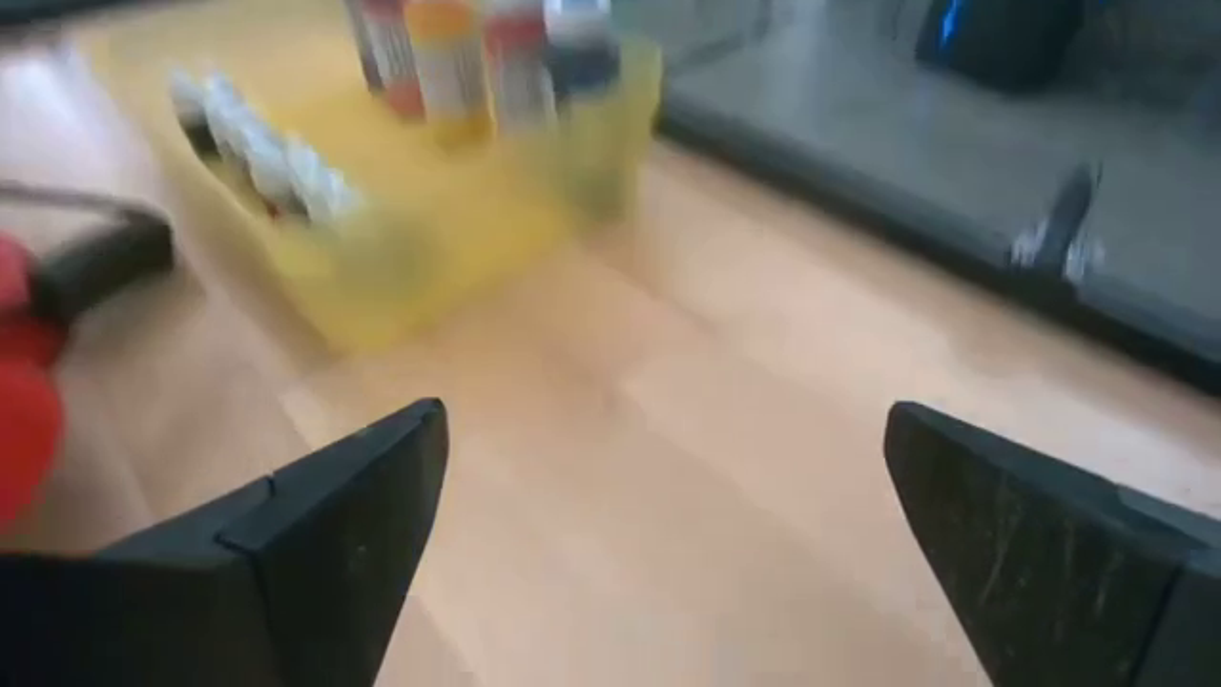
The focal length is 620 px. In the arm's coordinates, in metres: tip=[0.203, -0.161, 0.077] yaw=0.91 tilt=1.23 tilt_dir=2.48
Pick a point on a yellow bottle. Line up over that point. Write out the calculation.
Yellow bottle: at (455, 96)
Spot straight below the gripper: (651, 656)
Gap right in the image ≈ -0.091 m
Gap up in the image ≈ 0.266 m
Image right, in the arm's axes = (cos(yaw), sin(yaw)) = (cos(0.91), sin(0.91)) = (0.614, 0.790)
Image up, in the arm's axes = (-sin(yaw), cos(yaw)) = (-0.790, 0.614)
Move = gap right × image right + gap up × image up = -0.091 × (0.614, 0.790) + 0.266 × (-0.790, 0.614) = (-0.266, 0.091) m
Target = tip + move = (0.203, -0.161) + (-0.266, 0.091) = (-0.063, -0.070) m
Length of the move = √((-0.266)² + 0.091²) = 0.281 m
Lined up already (within 0.02 m)? 0.281 ≥ 0.02, so no
